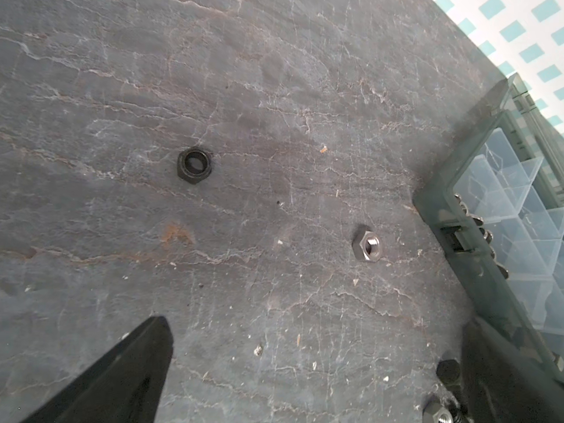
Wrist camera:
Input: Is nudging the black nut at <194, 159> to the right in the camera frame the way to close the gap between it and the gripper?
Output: yes
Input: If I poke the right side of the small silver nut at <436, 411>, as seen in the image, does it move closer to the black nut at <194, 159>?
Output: yes
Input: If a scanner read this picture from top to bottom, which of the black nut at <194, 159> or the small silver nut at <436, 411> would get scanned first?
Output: the black nut
